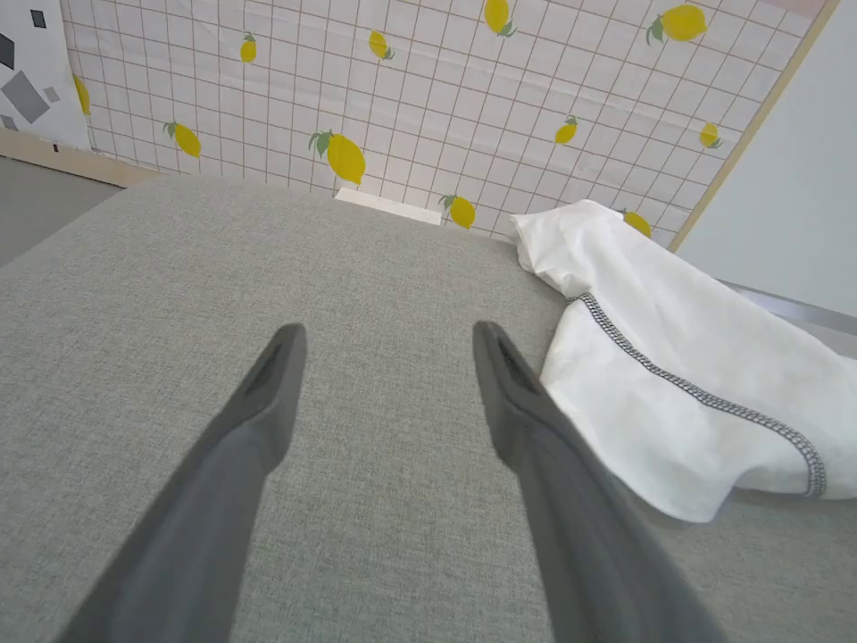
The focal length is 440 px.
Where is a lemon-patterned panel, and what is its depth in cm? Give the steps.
Pixel: (428, 89)
Endpoints: (88, 123), (750, 123)
Size in the image = 750 − 88 = 662 px
Actual size ≈ 130.6 cm
Distance = focal length × actual size ÷ size in the image = 440 × 130.6 ÷ 662 = 86.8 cm
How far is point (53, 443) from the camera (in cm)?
19.0
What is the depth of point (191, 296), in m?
0.278
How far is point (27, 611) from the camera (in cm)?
14.2
